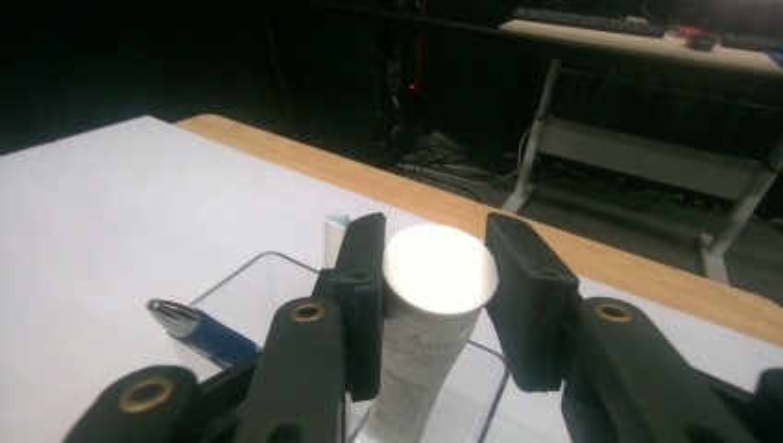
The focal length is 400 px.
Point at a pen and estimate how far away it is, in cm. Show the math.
Pixel: (226, 347)
Endpoints: (191, 347), (209, 317)
Size in the image = √((209 − 191)² + (347 − 317)²) = 35 px
Actual size ≈ 1.2 cm
Depth = focal length × actual size ÷ size in the image = 400 × 1.2 ÷ 35 = 13.7 cm
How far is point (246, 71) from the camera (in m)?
1.36
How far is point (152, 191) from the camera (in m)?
0.43
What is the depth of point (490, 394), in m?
0.16
